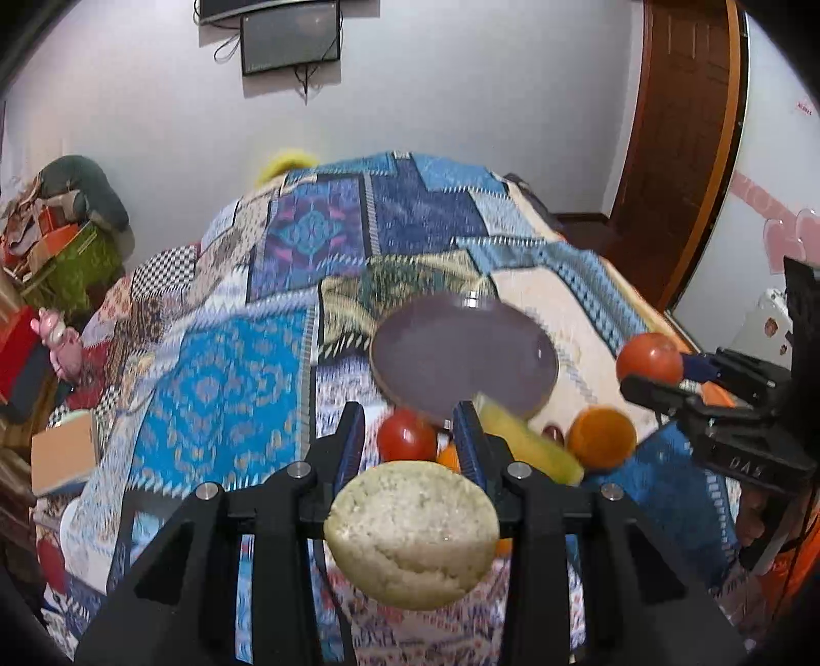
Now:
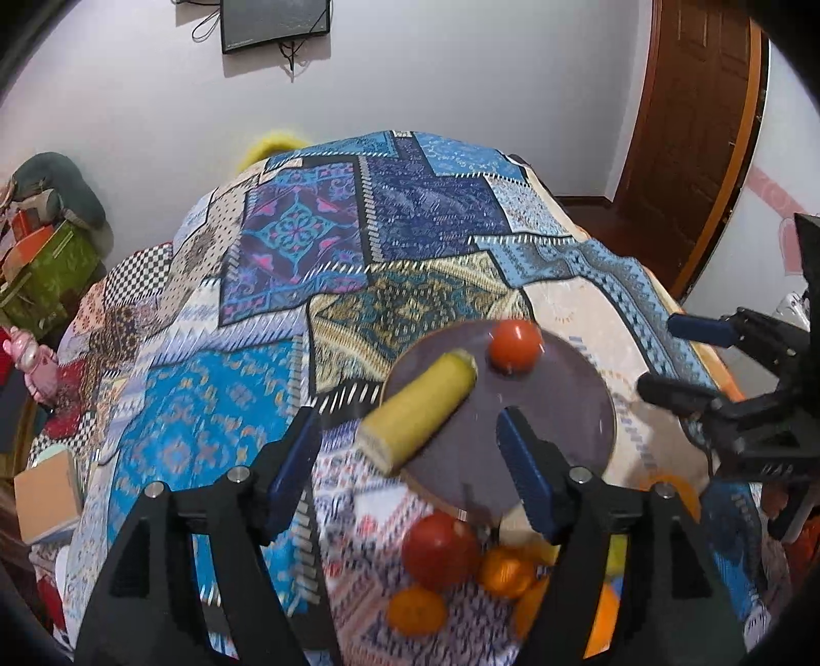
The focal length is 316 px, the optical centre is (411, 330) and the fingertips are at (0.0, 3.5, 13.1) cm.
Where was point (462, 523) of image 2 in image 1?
[422, 419]
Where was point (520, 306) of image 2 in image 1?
[486, 286]
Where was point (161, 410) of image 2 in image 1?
[197, 357]
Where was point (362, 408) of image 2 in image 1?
[357, 352]
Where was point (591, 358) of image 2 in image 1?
[543, 323]
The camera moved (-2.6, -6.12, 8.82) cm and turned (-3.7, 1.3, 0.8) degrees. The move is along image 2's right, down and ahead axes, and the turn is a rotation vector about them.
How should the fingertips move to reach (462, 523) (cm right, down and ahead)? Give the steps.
Match in image 1: (422, 419)
Lens distortion: too large to triangulate
Depth by eye ≈ 16.1 cm
Right of the camera ≈ 3.1 cm
Down from the camera ≈ 11.5 cm
From the fingertips = (right, down, depth) − fingertips = (3.1, 11.5, 16.1) − (0.0, 3.5, 13.1) = (3.1, 8.0, 3.0) cm
Between the fingers? no
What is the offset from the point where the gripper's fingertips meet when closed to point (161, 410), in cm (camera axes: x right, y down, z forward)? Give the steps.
Match in image 1: (197, 357)
Lens distortion: too large to triangulate
Depth by eye ≈ 22.8 cm
Right of the camera ≈ -24.2 cm
Down from the camera ≈ 7.8 cm
From the fingertips = (right, down, depth) − fingertips = (-24.2, 7.8, 22.8) − (0.0, 3.5, 13.1) = (-24.2, 4.3, 9.7) cm
Between the fingers? no
